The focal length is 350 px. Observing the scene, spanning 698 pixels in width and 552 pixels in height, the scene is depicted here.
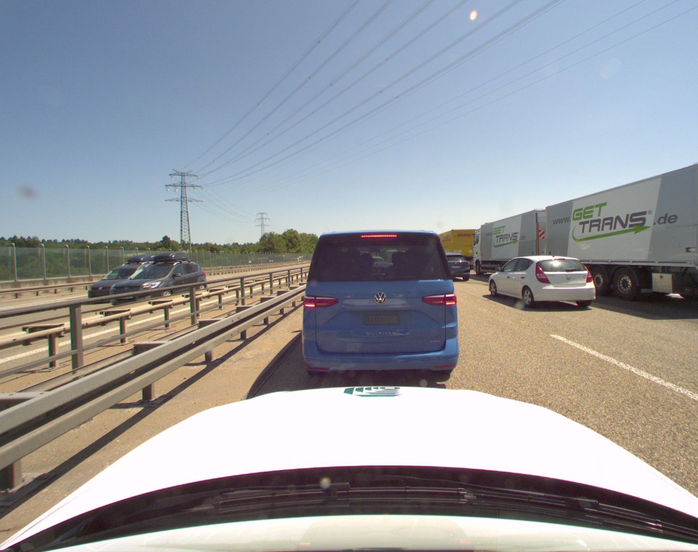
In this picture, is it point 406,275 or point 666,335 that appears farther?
point 666,335

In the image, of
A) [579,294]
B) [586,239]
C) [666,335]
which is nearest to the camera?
[666,335]

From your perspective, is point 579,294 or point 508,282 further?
point 508,282

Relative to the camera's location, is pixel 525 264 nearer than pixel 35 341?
No

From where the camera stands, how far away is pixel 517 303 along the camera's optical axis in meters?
10.5

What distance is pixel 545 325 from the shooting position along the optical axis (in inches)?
280

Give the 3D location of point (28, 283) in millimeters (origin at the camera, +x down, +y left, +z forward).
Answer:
(453, 21892, 25061)

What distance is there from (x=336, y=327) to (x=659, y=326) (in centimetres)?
707

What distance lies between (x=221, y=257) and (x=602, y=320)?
55275mm

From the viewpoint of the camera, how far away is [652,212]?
9242 mm

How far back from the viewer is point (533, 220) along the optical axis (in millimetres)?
16401

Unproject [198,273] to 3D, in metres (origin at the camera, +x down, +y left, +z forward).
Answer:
(-0.12, 6.57, 15.64)

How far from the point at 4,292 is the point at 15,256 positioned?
10.7ft

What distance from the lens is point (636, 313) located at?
825cm

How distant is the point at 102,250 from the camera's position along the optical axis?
32156 mm

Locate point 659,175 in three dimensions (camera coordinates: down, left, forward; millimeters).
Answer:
(-2737, -8631, 8951)

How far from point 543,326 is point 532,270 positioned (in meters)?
2.96

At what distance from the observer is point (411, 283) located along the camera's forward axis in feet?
12.6

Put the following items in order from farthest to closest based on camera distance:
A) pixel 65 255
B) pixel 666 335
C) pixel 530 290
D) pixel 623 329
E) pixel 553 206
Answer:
pixel 65 255 → pixel 553 206 → pixel 530 290 → pixel 623 329 → pixel 666 335

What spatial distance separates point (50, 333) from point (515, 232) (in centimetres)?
1921

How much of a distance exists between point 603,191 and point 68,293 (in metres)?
33.4

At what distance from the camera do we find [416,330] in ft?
12.5

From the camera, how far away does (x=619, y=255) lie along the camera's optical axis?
1066 centimetres
